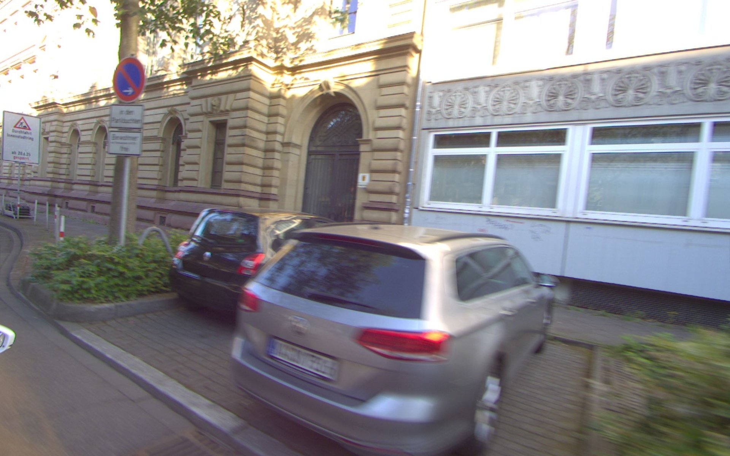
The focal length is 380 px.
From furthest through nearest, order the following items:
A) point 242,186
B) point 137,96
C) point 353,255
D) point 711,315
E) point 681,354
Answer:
point 242,186, point 711,315, point 137,96, point 681,354, point 353,255

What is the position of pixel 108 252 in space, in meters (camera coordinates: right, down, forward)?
(-3.43, 0.18, 4.99)

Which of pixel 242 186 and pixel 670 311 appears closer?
pixel 670 311

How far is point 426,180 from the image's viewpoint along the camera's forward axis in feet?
31.0

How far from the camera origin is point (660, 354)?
4.35m

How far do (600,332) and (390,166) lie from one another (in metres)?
5.76

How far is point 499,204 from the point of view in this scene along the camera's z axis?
856cm

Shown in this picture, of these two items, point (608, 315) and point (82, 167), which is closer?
point (608, 315)

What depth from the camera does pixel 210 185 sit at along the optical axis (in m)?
12.9

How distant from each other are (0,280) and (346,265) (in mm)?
7134

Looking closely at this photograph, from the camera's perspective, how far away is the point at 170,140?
14884 mm

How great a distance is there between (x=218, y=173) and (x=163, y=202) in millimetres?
3421

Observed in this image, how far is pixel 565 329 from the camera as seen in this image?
5.89m

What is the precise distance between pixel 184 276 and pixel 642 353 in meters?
5.74

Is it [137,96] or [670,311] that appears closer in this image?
[137,96]

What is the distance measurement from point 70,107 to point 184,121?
10745 mm

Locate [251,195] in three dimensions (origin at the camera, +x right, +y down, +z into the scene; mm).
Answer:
(-3575, -1291, 11652)

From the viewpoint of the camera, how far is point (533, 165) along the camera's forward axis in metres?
8.31

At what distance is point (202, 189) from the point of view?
1248 centimetres

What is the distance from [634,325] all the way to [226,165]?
11.2 meters

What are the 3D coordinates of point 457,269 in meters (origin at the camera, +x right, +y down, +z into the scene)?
(0.60, 0.20, 2.45)

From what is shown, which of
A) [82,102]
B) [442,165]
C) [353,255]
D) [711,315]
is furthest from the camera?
[82,102]

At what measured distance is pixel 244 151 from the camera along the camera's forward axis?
11.4 metres
